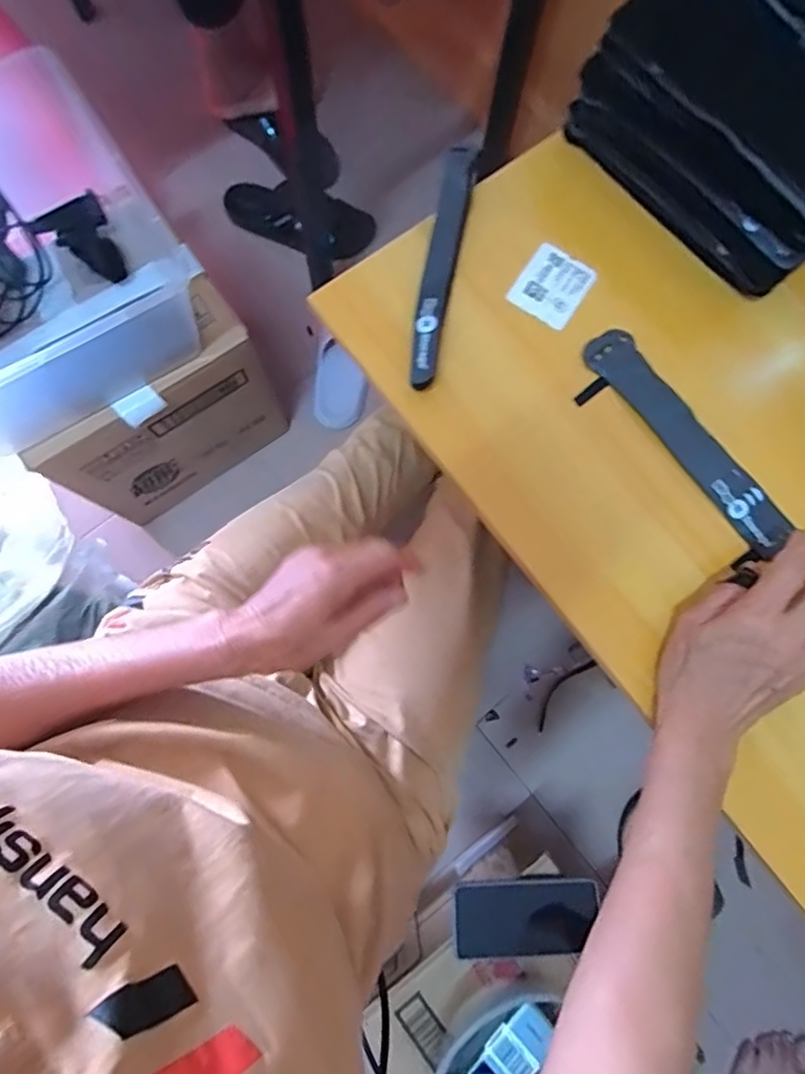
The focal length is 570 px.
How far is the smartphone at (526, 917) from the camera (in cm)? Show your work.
Edge pixels: (454, 918), (598, 913)
Physical span parallel to the image plane ≈ 15.7 cm
Apparent span = √((598 - 454)² + (918 - 913)²) = 144 px
Depth = focal length · physical span / apparent span = 570 · 15.7 / 144 = 62.1 cm
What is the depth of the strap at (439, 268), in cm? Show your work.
Edge pixels: (465, 145), (416, 390)
Physical span parallel to the image plane ≈ 17.9 cm
Apparent span = √((465 - 416)² + (390 - 145)²) = 250 px
Depth = focal length · physical span / apparent span = 570 · 17.9 / 250 = 40.8 cm
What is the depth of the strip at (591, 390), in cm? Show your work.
Edge pixels: (575, 404), (605, 379)
Physical span parallel to the image plane ≈ 2.8 cm
Apparent span = √((605 - 575)² + (404 - 379)²) = 39 px
Depth = focal length · physical span / apparent span = 570 · 2.8 / 39 = 40.9 cm
